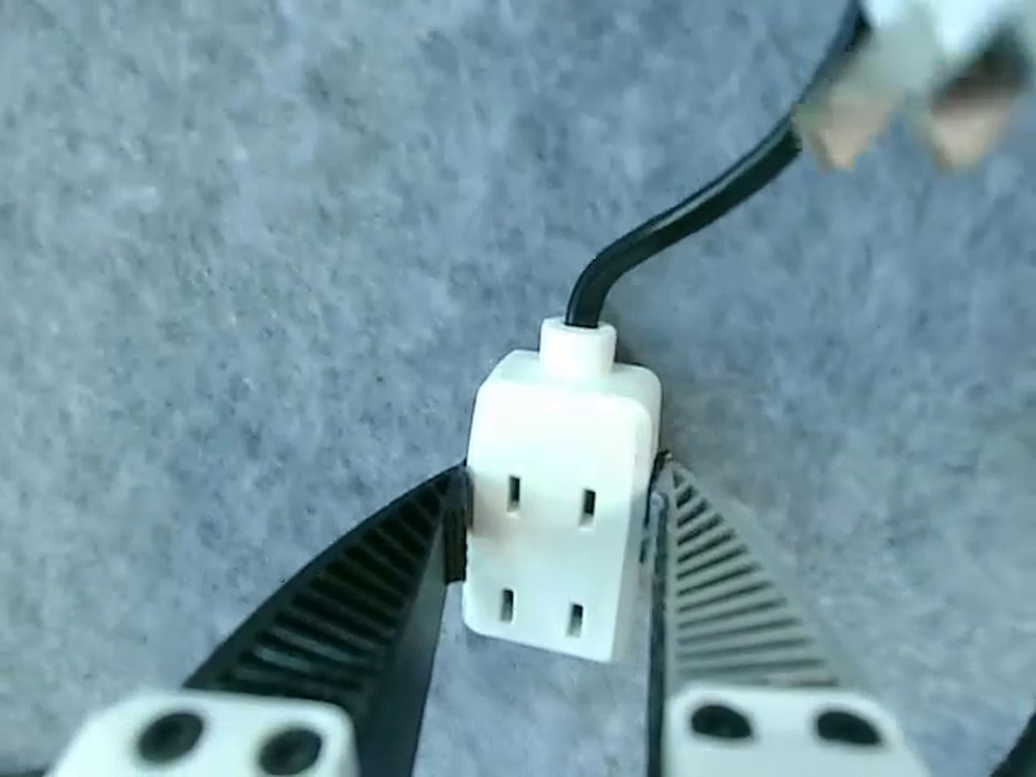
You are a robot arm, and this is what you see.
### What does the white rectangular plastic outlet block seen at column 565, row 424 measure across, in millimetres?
Approximately 30 millimetres.

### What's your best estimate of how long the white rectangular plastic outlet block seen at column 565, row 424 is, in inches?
Approximately 2.3 inches.

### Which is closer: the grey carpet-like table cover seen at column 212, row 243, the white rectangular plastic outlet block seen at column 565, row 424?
The white rectangular plastic outlet block.

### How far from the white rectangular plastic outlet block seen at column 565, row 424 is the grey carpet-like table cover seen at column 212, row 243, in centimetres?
Approximately 7.6 centimetres.

